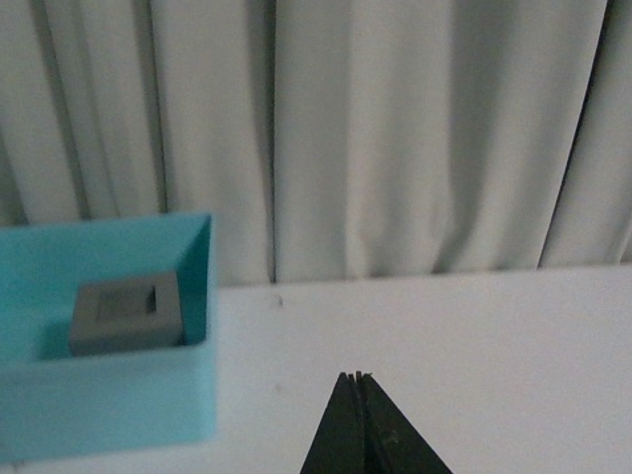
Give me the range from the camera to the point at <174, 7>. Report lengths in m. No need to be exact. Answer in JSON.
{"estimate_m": 0.46}
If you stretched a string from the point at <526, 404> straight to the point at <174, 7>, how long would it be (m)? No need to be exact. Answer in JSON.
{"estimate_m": 0.46}
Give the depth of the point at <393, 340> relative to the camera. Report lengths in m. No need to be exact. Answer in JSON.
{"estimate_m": 0.54}
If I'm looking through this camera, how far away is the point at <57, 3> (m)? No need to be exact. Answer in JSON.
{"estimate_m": 0.46}
